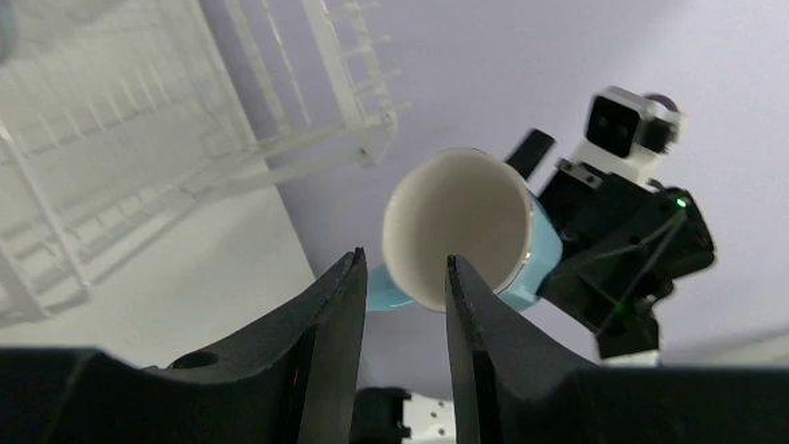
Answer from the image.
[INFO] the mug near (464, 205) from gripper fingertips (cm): 13.1
